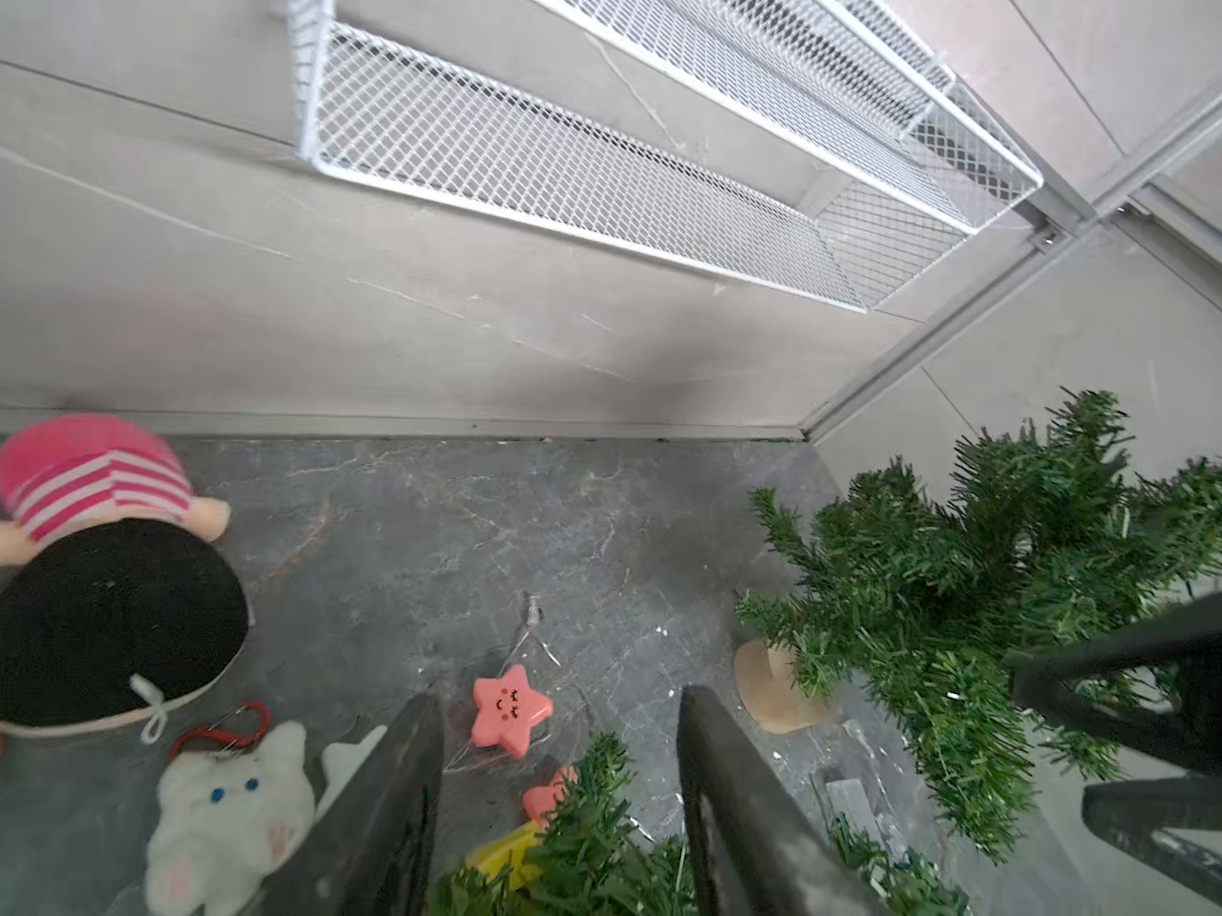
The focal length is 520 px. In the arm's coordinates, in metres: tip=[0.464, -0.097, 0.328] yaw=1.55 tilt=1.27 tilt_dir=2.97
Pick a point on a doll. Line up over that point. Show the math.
Doll: pixel (100, 598)
Where the gripper would land: (326, 887)
Gap right in the picture ≈ -0.144 m
Gap up in the picture ≈ 0.089 m
Picture right, in the arm's axes = (cos(yaw), sin(yaw)) = (cos(1.55), sin(1.55)) = (0.021, 1.000)
Picture up, in the arm's axes = (-sin(yaw), cos(yaw)) = (-1.000, 0.021)
Move = gap right × picture right + gap up × picture up = -0.144 × (0.021, 1.000) + 0.089 × (-1.000, 0.021) = (-0.092, -0.142) m
Goal = tip + move = (0.464, -0.097) + (-0.092, -0.142) = (0.372, -0.239) m
Length of the move = √((-0.092)² + (-0.142)²) = 0.169 m
Lined up before moving (within 0.02 m)? 0.169 ≥ 0.02, so no
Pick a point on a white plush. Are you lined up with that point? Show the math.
White plush: pixel (231, 815)
Where the gripper would land: (326, 887)
Gap right in the picture ≈ -0.059 m
Gap up in the picture ≈ 0.023 m
Picture right, in the arm's axes = (cos(yaw), sin(yaw)) = (cos(1.55), sin(1.55)) = (0.021, 1.000)
Picture up, in the arm's axes = (-sin(yaw), cos(yaw)) = (-1.000, 0.021)
Move = gap right × picture right + gap up × picture up = -0.059 × (0.021, 1.000) + 0.023 × (-1.000, 0.021) = (-0.024, -0.059) m
Goal = tip + move = (0.464, -0.097) + (-0.024, -0.059) = (0.440, -0.156) m
Length of the move = √((-0.024)² + (-0.059)²) = 0.064 m
Lined up (within 0.02 m)? 0.064 ≥ 0.02, so no
